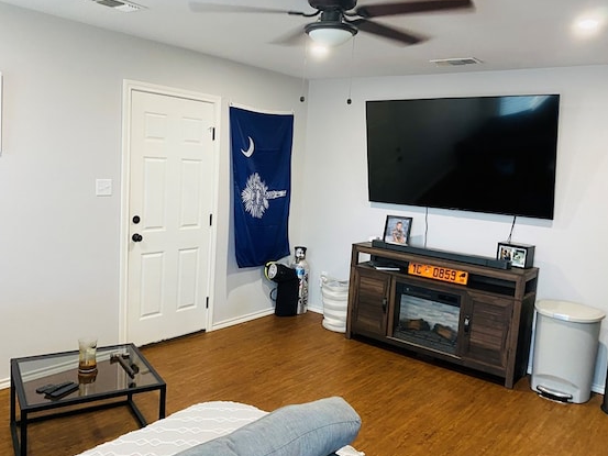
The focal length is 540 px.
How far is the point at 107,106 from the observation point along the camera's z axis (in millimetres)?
3834

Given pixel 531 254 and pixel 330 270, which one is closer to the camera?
pixel 531 254

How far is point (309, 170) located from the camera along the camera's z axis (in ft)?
18.5

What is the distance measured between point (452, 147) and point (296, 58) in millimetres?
1473

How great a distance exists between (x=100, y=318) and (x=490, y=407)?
286cm

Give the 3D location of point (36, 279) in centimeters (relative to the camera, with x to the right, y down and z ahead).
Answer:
(-178, 34, 359)

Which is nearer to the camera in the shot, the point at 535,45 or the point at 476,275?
the point at 535,45

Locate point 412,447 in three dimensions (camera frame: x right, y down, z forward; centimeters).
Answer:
(61, 124, 303)

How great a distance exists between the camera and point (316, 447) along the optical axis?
4.82 feet

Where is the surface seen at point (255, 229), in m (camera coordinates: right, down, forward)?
(-0.46, 0.01, 5.13)

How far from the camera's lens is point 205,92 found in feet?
14.7

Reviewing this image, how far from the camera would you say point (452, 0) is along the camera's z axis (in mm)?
2637

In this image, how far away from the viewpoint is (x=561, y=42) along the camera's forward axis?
3289mm

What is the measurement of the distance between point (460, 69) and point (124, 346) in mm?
3337

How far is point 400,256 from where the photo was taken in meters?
4.53

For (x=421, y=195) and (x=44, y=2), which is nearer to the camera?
(x=44, y=2)

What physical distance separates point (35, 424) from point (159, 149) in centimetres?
212

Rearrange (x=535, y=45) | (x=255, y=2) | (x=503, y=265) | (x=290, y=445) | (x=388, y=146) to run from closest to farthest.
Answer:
1. (x=290, y=445)
2. (x=255, y=2)
3. (x=535, y=45)
4. (x=503, y=265)
5. (x=388, y=146)

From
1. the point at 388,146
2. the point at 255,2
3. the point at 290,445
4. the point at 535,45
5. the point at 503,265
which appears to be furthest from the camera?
the point at 388,146

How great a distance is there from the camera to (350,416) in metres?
1.61

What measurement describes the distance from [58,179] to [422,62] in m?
2.82

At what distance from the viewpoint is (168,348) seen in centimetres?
439

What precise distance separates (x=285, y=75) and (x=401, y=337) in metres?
2.72
